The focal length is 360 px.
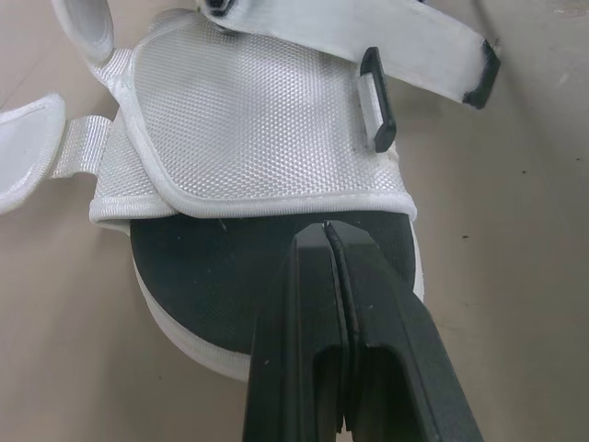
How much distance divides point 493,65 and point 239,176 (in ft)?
0.366

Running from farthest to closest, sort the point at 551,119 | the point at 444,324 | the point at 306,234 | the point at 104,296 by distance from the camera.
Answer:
the point at 551,119 → the point at 104,296 → the point at 444,324 → the point at 306,234

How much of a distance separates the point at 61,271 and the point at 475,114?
19.4cm

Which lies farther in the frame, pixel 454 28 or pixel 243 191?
pixel 454 28

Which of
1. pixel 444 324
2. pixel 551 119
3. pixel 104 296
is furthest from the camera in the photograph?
pixel 551 119

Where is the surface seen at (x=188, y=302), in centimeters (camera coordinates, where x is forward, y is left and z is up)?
(10.2, 3.0, -2.3)

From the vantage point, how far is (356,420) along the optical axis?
0.062m

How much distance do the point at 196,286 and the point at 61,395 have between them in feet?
0.202

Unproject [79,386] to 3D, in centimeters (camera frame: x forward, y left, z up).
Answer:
(11.6, 7.0, -5.4)

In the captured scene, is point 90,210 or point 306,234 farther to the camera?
point 90,210

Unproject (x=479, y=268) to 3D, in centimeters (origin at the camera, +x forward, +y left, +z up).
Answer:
(12.3, -6.3, -1.7)

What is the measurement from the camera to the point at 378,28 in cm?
12.3

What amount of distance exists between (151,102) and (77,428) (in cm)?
10.6

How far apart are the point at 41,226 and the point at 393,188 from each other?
0.507 ft

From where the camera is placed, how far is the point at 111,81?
0.135 m

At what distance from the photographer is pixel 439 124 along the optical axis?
0.548ft

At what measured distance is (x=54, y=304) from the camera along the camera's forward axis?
5.38 inches

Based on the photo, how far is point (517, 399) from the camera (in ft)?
0.323

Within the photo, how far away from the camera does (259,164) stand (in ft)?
0.362

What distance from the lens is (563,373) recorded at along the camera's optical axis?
0.101 m

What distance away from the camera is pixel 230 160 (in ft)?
0.366

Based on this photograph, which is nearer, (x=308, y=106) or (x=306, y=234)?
(x=306, y=234)

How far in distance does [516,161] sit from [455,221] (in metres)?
0.043
